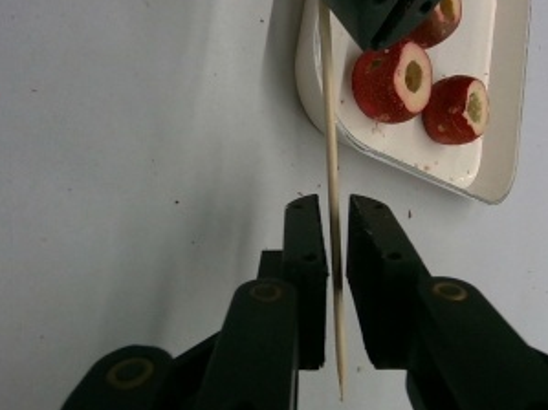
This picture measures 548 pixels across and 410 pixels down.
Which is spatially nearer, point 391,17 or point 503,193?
point 391,17

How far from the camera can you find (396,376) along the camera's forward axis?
0.574 feet

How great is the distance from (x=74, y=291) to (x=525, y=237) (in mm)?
270

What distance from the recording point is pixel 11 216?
9.1 centimetres

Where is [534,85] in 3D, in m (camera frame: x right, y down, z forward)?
(0.183, -0.084, 0.266)

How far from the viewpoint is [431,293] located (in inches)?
2.46

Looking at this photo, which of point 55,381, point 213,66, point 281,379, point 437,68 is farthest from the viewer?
point 437,68

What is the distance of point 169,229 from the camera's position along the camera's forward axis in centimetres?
11.2

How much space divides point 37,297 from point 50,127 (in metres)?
0.039

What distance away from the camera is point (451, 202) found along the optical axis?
20.2cm

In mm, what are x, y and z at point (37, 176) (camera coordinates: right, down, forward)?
(-53, -6, 93)

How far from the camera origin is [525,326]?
260mm

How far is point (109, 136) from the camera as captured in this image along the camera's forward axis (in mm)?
102

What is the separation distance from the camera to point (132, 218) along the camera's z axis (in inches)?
4.19

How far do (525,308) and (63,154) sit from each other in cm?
28.6

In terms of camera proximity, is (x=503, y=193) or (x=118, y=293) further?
(x=503, y=193)

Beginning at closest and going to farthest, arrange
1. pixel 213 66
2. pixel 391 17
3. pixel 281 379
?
pixel 281 379
pixel 391 17
pixel 213 66

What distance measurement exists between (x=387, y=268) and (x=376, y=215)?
1.9cm

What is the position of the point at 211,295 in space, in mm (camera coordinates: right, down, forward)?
(-18, 27, 120)

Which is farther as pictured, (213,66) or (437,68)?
(437,68)

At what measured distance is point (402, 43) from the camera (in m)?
0.137

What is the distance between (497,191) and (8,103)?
0.206 meters

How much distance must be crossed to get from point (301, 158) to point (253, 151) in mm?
20
